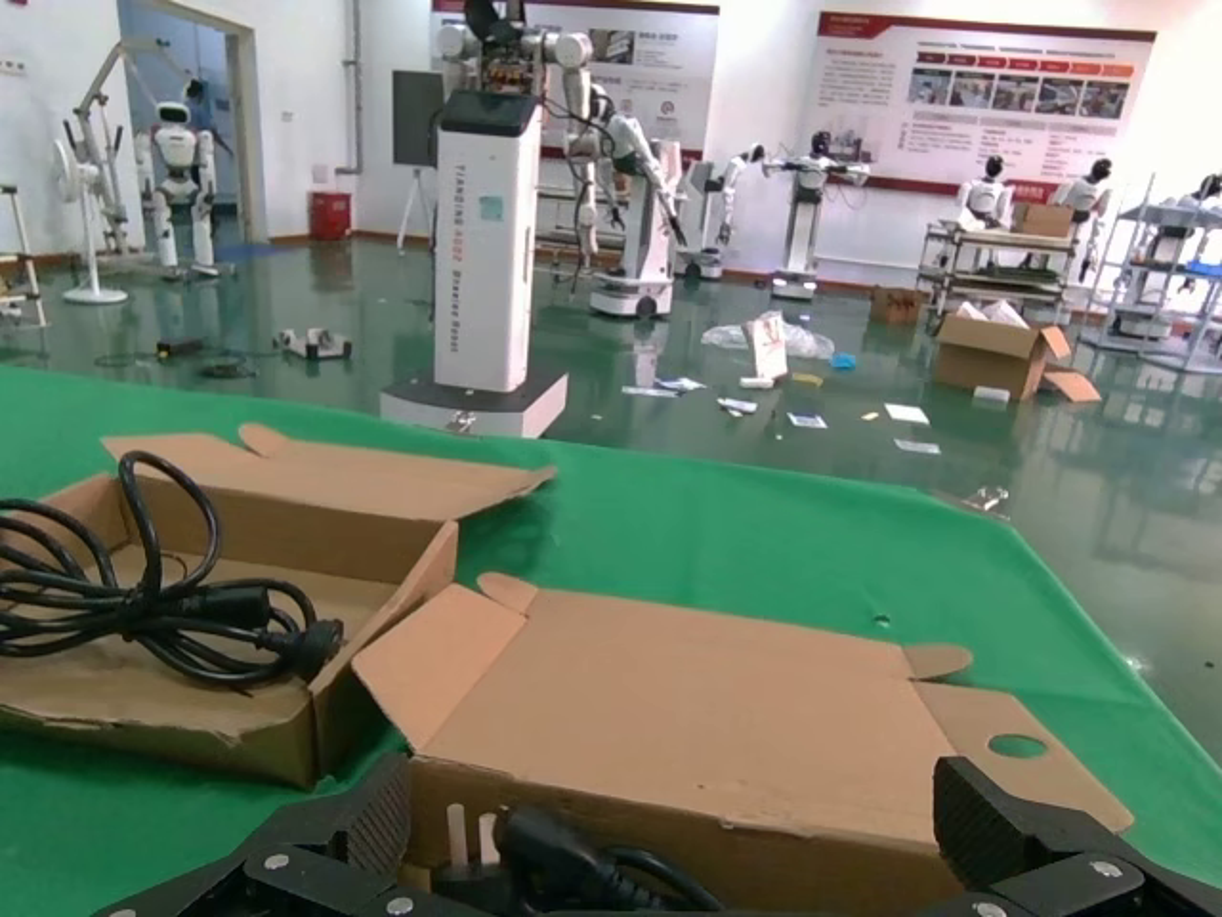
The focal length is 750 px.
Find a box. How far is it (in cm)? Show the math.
Pixel: (760, 753)
Edge pixels: (386, 711), (1121, 807)
Size in the image = sqrt((1121 - 386)^2 + (807 - 711)^2) = 741 px
Physical size ≈ 32.6 cm
Depth = focal length * physical size / size in the image = 750 * 32.6 / 741 = 33.0 cm
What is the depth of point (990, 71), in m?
5.99
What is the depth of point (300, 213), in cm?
660.6
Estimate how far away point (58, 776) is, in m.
0.32
